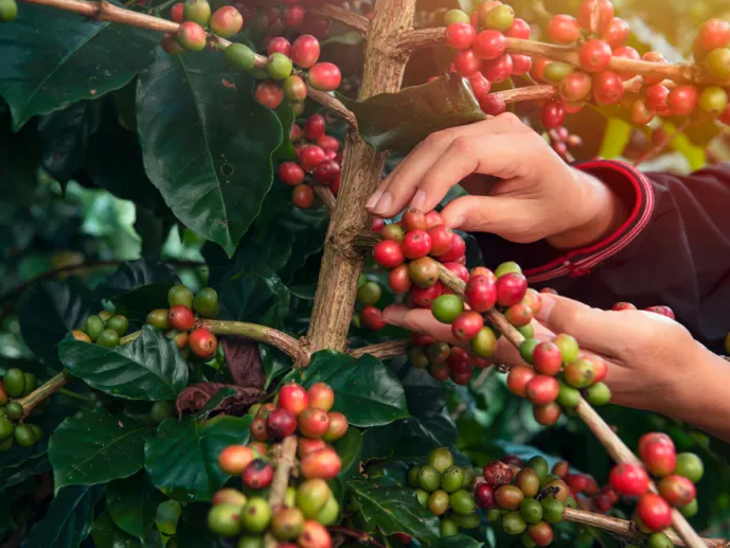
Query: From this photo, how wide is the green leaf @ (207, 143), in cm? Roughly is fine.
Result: 9 cm
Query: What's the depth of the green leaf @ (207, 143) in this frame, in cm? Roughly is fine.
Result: 67 cm
